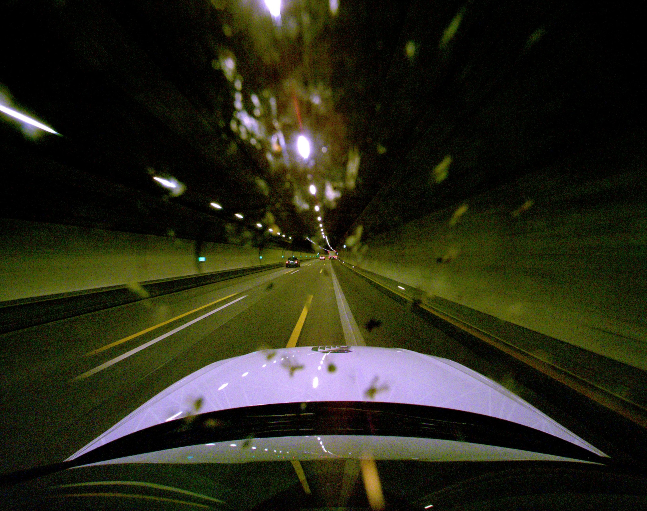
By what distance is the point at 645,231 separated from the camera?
3.11 meters

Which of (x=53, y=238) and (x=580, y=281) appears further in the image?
(x=53, y=238)

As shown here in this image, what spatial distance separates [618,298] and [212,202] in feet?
56.3

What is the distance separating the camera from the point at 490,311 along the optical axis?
5.55m

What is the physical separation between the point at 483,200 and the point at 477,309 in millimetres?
2689

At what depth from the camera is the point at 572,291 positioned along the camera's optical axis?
12.9 ft

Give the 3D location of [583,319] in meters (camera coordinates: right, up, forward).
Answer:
(3.88, -0.98, 3.68)

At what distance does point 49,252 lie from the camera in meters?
10.2

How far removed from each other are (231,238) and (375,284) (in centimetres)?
2097

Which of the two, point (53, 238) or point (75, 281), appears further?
point (75, 281)

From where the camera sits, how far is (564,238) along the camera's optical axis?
4.15 metres

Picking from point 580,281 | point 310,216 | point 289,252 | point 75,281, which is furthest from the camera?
point 289,252

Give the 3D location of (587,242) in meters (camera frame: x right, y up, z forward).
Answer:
(4.05, 0.18, 3.78)

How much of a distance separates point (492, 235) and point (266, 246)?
137ft

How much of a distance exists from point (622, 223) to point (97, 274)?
18.1 meters

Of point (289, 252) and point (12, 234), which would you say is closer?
point (12, 234)

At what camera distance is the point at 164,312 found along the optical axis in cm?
689

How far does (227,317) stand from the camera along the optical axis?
20.6 ft

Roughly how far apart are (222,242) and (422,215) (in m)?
22.6

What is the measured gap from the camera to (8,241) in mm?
8868

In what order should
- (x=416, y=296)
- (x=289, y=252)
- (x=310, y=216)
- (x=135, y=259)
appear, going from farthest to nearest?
(x=289, y=252) → (x=310, y=216) → (x=135, y=259) → (x=416, y=296)

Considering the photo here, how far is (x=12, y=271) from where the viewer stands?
9009mm

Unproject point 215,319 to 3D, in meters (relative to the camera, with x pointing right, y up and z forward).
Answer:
(-2.81, -1.60, 6.03)
